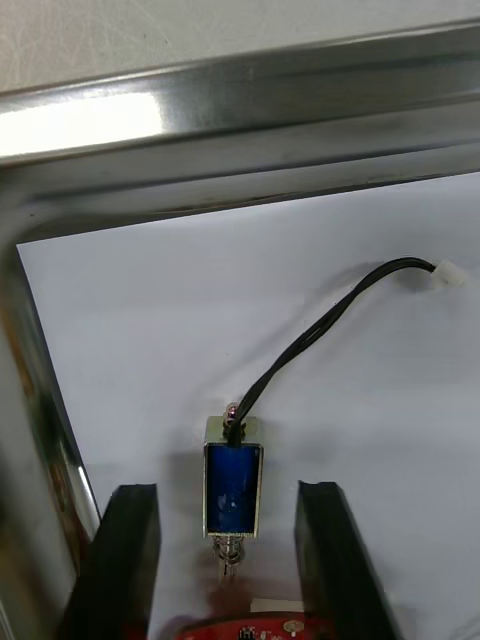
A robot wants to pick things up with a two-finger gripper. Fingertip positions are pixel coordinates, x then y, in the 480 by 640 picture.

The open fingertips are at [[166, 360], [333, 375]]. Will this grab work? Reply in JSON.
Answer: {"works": false, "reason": "slips"}

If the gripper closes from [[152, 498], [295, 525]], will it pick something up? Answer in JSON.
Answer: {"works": true}

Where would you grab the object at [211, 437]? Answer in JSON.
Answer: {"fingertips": [[159, 454], [302, 475]]}

